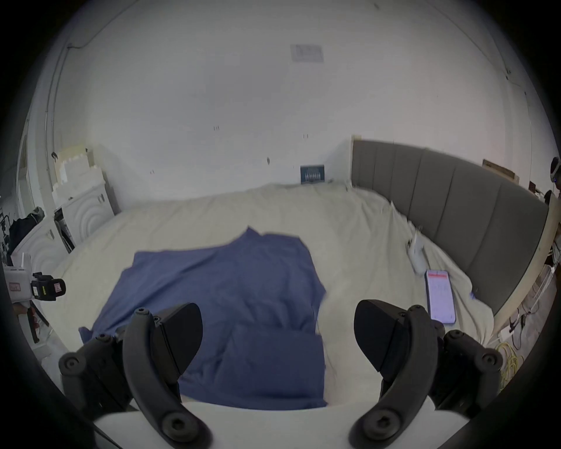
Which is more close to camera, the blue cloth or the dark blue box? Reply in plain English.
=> Of the blue cloth and the dark blue box, the camera is closer to the blue cloth.
